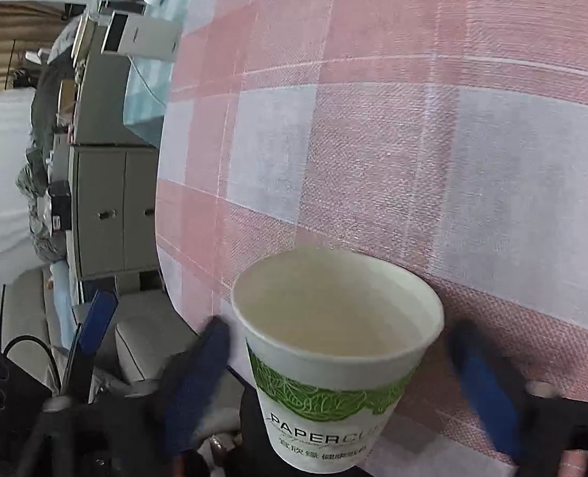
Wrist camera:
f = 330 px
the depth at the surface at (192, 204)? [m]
Approx. 0.268 m.

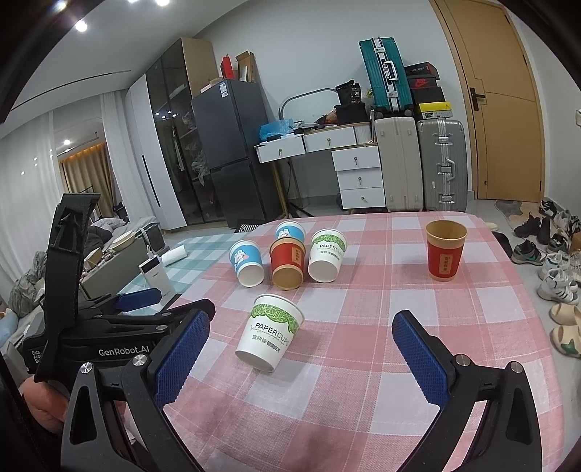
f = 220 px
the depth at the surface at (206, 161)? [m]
Approx. 1.977 m.

